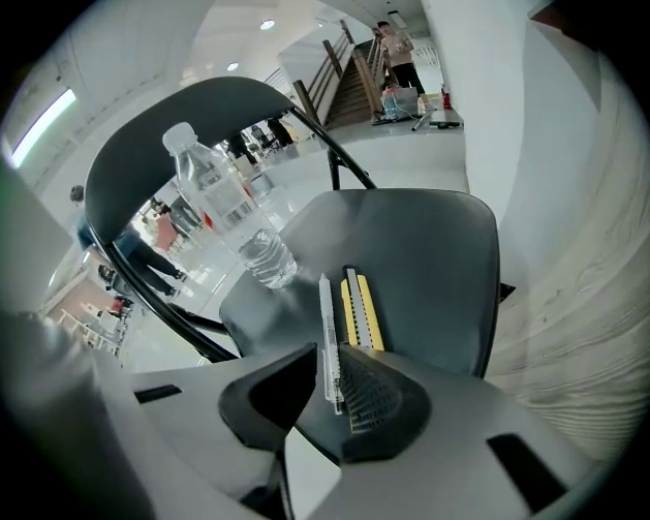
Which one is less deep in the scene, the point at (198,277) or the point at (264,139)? Looks like the point at (198,277).
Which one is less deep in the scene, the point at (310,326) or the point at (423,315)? Looks like the point at (423,315).
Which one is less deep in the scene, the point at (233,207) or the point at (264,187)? Looks like the point at (233,207).
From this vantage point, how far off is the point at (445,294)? Depth: 13.3 cm.
